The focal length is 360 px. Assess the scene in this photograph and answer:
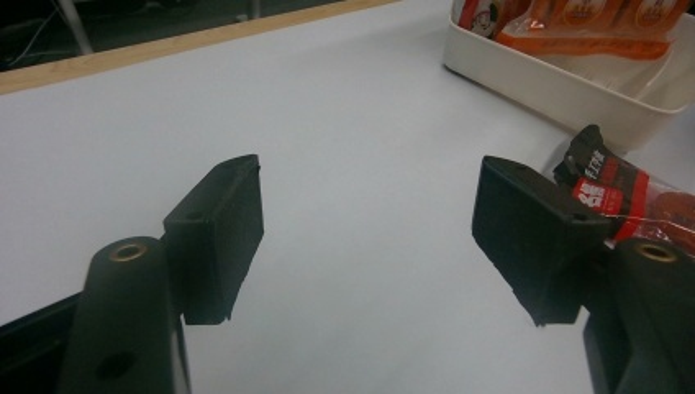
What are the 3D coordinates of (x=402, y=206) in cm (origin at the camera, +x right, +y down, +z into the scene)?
(4.0, 0.6, 25.9)

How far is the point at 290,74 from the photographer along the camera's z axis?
0.360 meters

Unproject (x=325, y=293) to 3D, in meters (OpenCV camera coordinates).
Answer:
(-0.013, 0.055, 0.205)

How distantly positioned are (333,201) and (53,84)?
0.267 meters

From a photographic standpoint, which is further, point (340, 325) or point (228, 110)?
point (228, 110)

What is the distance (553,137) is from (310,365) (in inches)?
12.06

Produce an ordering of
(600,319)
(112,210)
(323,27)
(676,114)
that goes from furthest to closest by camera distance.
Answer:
(323,27)
(676,114)
(112,210)
(600,319)

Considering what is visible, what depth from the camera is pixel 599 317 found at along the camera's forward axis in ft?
0.220

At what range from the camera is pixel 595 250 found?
70 mm

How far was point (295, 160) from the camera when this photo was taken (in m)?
0.276

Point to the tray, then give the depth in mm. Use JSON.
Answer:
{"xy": [558, 87], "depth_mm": 325}

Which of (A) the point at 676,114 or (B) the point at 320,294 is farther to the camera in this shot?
(A) the point at 676,114

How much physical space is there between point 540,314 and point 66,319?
0.096 meters

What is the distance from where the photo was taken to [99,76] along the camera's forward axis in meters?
0.318

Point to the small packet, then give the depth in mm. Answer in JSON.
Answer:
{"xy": [622, 192], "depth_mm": 275}

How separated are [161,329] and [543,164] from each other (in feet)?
1.075

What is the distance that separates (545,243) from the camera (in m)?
0.073

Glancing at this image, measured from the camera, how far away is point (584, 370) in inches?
7.61

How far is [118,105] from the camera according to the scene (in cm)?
29.4
